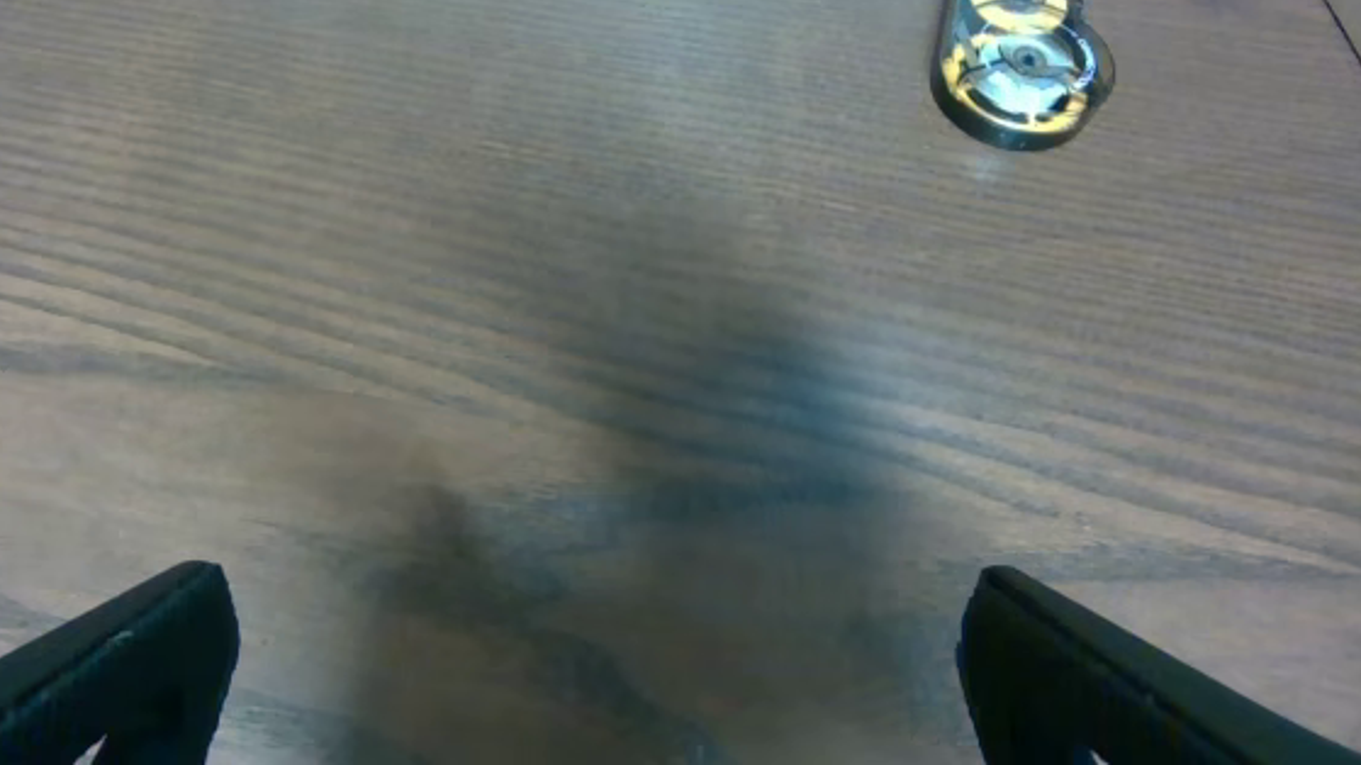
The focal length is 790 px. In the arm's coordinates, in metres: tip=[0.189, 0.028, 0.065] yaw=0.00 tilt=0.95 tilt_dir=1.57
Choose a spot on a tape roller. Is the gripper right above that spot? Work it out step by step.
Tape roller: at (1021, 62)
Going straight down, the gripper lands at: (585, 668)
Offset right in the picture ≈ 0.122 m
Offset up in the picture ≈ 0.160 m
Picture right, in the arm's axes = (cos(yaw), sin(yaw)) = (cos(0.00), sin(0.00)) = (1.000, 0.000)
Picture up, in the arm's axes = (-sin(yaw), cos(yaw)) = (0.000, 1.000)
Move = offset right × picture right + offset up × picture up = 0.122 × (1.000, 0.000) + 0.160 × (0.000, 1.000) = (0.122, 0.160) m
New position = tip + move = (0.189, 0.028) + (0.122, 0.160) = (0.311, 0.188) m
Length of the move = √(0.122² + 0.160²) = 0.201 m
Lined up (within 0.02 m)? 0.201 ≥ 0.02, so no
